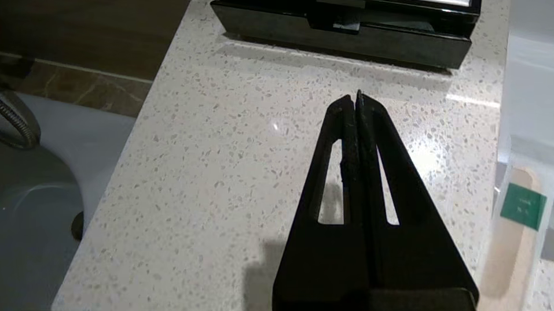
Determine whether the green label at (523, 208) is wider than 50 millimetres. (Y/N)

N

